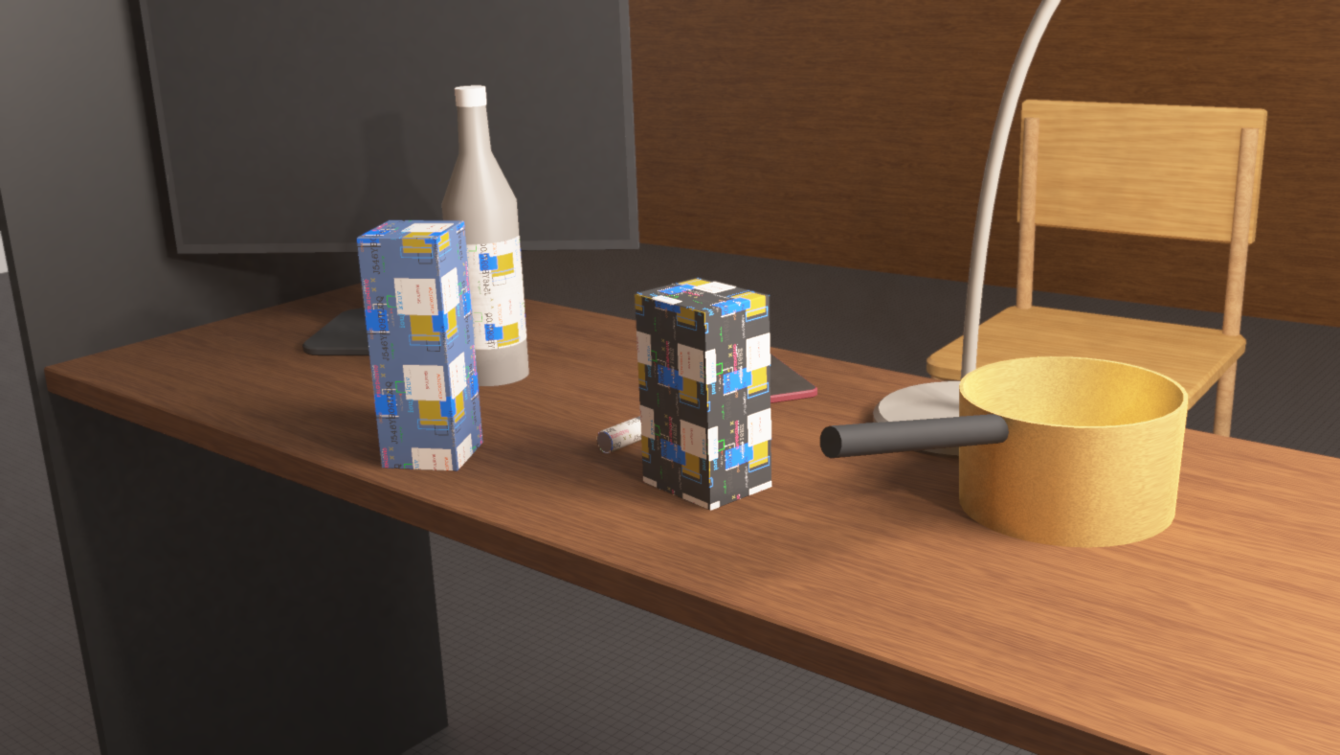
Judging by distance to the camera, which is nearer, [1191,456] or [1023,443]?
[1023,443]

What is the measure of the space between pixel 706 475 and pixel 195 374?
68.9 cm

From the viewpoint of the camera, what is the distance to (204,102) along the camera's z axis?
1.56 metres

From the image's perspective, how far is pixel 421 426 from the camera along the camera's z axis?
119.6 centimetres

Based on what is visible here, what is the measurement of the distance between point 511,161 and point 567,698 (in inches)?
40.17

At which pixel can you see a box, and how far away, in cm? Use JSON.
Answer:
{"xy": [421, 343], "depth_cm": 117.1}

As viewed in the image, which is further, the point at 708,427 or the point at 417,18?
the point at 417,18

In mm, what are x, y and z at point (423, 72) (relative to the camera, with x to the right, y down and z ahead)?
(-272, -337, 1516)

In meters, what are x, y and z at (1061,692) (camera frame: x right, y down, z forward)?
(0.236, 0.190, 0.828)

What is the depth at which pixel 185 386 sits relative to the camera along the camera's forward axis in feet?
4.80

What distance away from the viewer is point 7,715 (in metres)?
2.23

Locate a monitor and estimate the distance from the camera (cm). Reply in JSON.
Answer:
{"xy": [380, 122], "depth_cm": 154.0}

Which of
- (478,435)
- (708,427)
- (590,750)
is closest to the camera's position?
(708,427)

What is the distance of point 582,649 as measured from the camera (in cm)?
236.9

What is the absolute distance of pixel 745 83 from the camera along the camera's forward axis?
491.4cm

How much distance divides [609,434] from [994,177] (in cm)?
40.3

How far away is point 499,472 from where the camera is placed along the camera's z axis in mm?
1197

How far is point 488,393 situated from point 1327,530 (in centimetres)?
78.1

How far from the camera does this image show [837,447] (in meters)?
0.91
